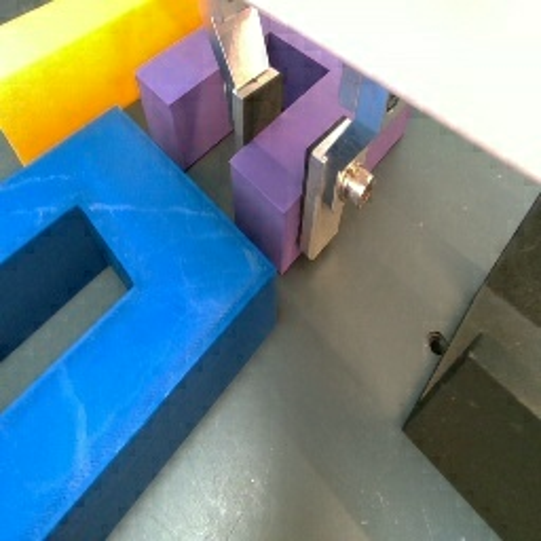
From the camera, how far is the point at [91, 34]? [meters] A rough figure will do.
around 0.17 meters

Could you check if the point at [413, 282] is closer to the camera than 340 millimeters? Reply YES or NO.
YES

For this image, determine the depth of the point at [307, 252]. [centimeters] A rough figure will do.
around 15 centimeters

